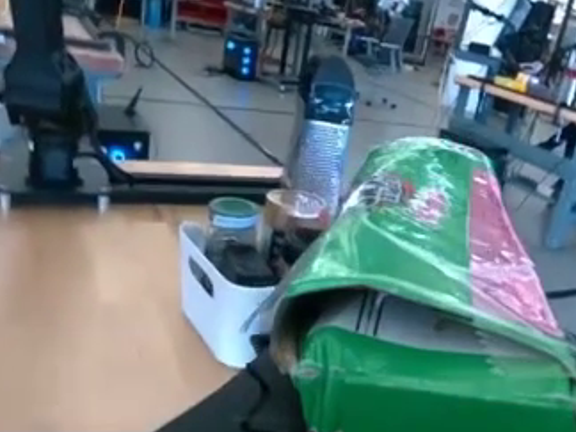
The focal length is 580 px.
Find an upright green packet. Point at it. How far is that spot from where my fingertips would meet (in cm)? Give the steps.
Where the fingertips would meet: pixel (426, 321), depth: about 10.9 cm
Upright green packet: pixel (431, 351), depth: about 6.8 cm
Forward = object depth - fingertip depth = 6.8 - 10.9 = -4.1 cm
Right of the fingertips: about -0.3 cm
Down from the fingertips: about -0.3 cm
Distance = sqrt(forward^2 + right^2 + down^2) = sqrt((-4.1)^2 + (-0.3)^2 + (-0.3)^2) = 4.1 cm
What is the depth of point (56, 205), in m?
0.708
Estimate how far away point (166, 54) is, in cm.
564.3
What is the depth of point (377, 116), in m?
5.633
